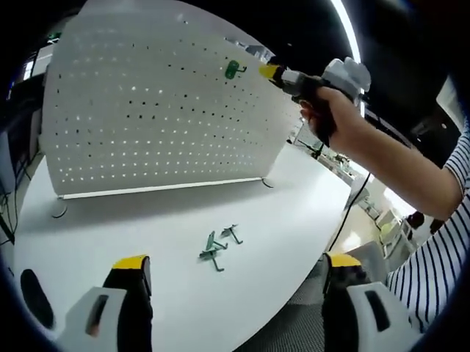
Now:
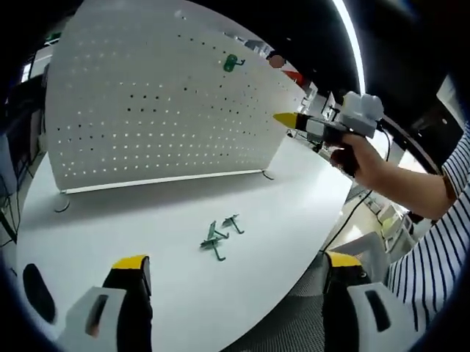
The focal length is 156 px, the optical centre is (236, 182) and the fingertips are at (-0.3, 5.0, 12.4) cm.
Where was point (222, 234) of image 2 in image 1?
[221, 245]
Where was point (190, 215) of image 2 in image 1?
[189, 224]
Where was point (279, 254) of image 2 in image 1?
[278, 264]
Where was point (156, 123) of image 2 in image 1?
[155, 130]
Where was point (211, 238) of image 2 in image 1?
[209, 249]
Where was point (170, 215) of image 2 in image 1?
[168, 224]
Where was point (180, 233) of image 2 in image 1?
[179, 243]
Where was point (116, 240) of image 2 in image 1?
[115, 248]
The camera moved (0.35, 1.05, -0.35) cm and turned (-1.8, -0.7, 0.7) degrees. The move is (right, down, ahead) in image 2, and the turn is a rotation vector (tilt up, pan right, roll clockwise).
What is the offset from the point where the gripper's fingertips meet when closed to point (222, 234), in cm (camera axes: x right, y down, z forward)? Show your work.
Match in image 1: (221, 245)
Lens distortion: small
With the camera's turn undone = (221, 245) rotated by (1.8, 0.7, -0.7) degrees = (224, 239)
Disparity in y = 239 − 234 = 5 px, too small to triangulate
Estimated depth ≈ 30.0 cm
Right of the camera ≈ -2.8 cm
Down from the camera ≈ 10.5 cm
From the fingertips = (right, down, depth) − fingertips = (-2.8, 10.5, 30.0) − (-0.3, 5.0, 12.4) = (-2.5, 5.5, 17.6) cm
Is that point where the fingertips would close? no
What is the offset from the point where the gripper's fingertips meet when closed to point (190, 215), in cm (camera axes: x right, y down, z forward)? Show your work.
Match in image 1: (189, 224)
Lens distortion: small
With the camera's turn undone = (189, 224) rotated by (1.8, 0.7, -0.7) degrees = (192, 219)
Disparity in y = 219 − 215 = 4 px, too small to triangulate
Estimated depth ≈ 31.8 cm
Right of the camera ≈ -9.7 cm
Down from the camera ≈ 6.9 cm
From the fingertips = (right, down, depth) − fingertips = (-9.7, 6.9, 31.8) − (-0.3, 5.0, 12.4) = (-9.4, 1.9, 19.4) cm
Is that point where the fingertips would close? no
